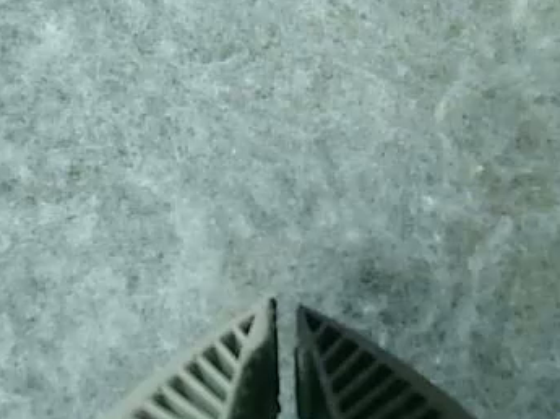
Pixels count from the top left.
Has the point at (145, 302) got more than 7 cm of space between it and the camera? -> yes
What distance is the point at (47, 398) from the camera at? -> approximately 16.9 cm
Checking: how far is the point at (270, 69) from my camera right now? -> approximately 17.9 cm
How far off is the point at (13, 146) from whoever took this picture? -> approximately 18.5 cm
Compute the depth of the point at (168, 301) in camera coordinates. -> approximately 17.0 cm
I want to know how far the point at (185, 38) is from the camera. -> approximately 18.4 cm
